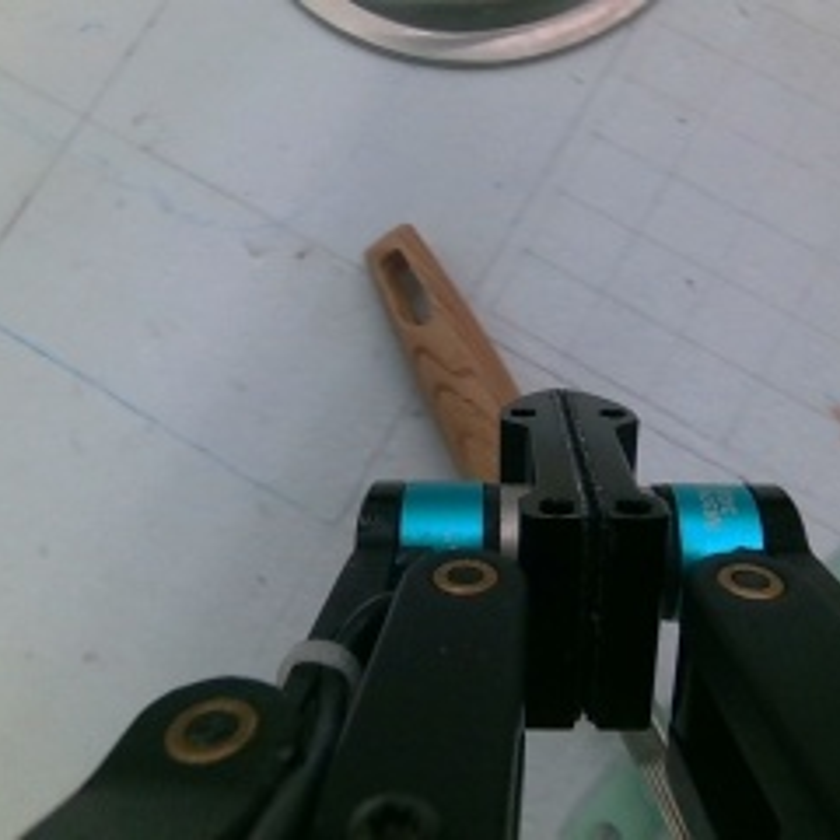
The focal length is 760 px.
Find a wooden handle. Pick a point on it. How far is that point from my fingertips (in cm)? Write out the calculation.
Where the fingertips would meet: pixel (552, 469), depth ≈ 11.4 cm
Wooden handle: pixel (463, 376), depth ≈ 19.0 cm
Ahead = object depth − fingertip depth = 19.0 − 11.4 = 7.6 cm
Right of the fingertips ≈ -1.5 cm
Down from the fingertips ≈ -1.8 cm
Total distance = √(ahead² + right² + down²) = √(7.6² + (-1.5)² + (-1.8)²) = 8.0 cm
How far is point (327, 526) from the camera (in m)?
0.201
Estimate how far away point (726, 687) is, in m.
0.061
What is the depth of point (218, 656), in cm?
19.7
